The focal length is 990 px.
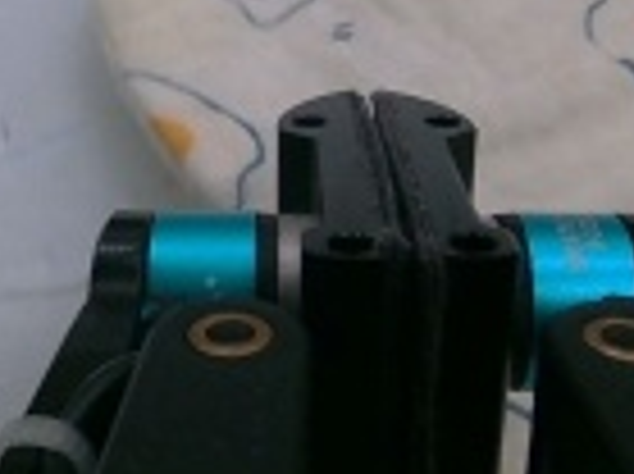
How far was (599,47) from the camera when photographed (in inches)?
6.21

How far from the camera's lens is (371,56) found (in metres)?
0.15

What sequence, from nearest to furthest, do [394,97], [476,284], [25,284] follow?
[476,284] < [394,97] < [25,284]

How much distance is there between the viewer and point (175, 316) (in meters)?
0.07

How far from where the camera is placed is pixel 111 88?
0.482 feet

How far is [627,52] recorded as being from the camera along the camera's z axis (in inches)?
6.21

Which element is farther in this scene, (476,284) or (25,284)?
(25,284)

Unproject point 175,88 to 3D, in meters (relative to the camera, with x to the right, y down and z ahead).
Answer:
(-0.021, -0.022, 0.146)

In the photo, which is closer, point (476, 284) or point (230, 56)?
point (476, 284)

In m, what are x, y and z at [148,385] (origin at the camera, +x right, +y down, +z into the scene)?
(-0.011, 0.010, 0.067)

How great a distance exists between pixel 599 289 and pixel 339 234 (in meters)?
0.02

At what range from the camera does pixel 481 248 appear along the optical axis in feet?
0.27

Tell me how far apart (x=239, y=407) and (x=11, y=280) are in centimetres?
7.6

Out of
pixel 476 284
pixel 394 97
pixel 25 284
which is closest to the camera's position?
pixel 476 284

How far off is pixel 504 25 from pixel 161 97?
56 mm

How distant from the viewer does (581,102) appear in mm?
152

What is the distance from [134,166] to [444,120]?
5.5 centimetres

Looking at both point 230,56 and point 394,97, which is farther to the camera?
point 230,56

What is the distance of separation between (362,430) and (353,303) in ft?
0.04

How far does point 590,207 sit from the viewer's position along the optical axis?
0.14 metres

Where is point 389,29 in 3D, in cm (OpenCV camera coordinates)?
(1.1, -3.3, 15.6)

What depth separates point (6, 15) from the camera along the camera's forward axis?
0.15m
